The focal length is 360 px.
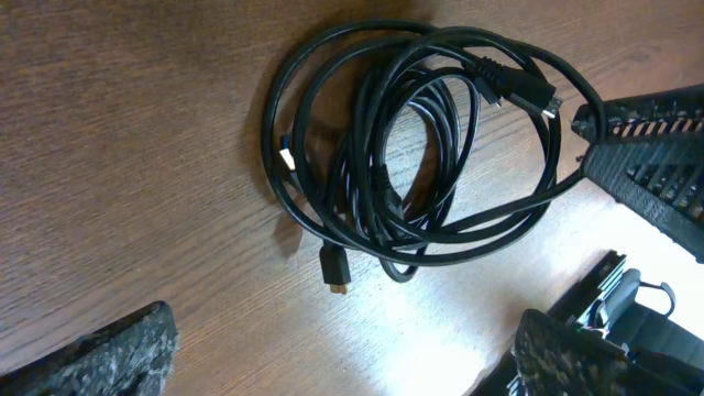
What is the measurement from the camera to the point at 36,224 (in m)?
0.128

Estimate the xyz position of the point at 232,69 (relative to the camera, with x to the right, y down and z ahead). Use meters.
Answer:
(-0.051, -0.054, 0.150)

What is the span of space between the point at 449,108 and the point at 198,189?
0.501ft

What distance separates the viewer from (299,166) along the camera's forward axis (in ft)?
0.567

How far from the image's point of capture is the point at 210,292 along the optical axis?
17.7 cm

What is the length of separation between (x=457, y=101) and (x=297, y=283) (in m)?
0.156

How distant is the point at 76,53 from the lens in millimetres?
119

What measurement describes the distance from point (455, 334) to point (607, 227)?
34.8 centimetres

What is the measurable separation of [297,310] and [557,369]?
0.526ft

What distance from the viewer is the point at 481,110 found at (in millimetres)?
258

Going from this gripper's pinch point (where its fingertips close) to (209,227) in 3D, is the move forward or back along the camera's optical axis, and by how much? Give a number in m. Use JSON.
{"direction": "forward", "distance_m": 0.071}

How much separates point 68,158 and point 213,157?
5.1 cm

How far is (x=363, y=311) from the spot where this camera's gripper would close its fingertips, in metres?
0.165

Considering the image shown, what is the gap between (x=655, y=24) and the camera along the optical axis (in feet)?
1.293

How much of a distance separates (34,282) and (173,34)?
107 millimetres

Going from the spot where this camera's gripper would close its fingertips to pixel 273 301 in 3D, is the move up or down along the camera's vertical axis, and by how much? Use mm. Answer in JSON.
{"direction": "down", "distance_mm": 25}

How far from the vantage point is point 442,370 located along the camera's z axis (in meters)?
0.358

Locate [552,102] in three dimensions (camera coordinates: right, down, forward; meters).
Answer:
(0.098, -0.047, 0.175)

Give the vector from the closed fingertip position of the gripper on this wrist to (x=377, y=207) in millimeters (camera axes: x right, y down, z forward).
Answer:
(14, -29, 89)

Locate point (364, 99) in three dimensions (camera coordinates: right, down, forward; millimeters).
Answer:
(6, -51, 183)

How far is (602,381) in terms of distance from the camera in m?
0.067

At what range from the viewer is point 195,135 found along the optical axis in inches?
5.90

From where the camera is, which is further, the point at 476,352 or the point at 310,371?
the point at 476,352

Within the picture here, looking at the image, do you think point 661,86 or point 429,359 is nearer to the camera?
point 429,359

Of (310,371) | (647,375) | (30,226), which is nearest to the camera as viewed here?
(647,375)

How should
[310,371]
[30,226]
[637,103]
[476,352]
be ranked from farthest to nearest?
[476,352] → [310,371] → [637,103] → [30,226]

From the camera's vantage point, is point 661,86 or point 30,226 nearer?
point 30,226
